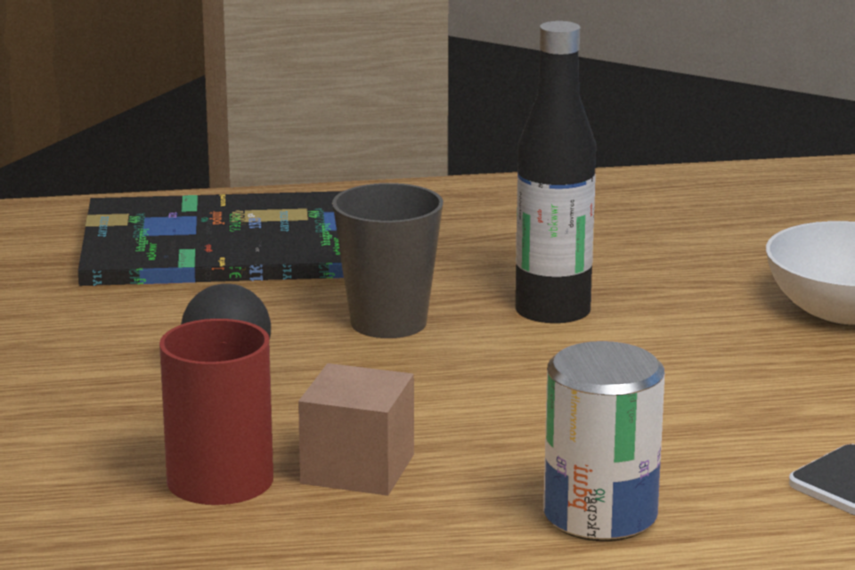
bigger of the can at (603, 440) and the bottle at (556, 189) = bottle
grip width for the mug at (216, 411) (meters) = 0.07
the can at (603, 440) - width (meters) = 0.07
